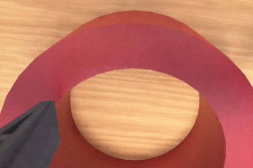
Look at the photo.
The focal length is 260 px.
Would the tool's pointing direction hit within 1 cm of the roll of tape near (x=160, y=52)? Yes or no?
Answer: no
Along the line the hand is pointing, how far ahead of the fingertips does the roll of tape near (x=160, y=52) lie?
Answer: It's 0.3 in.
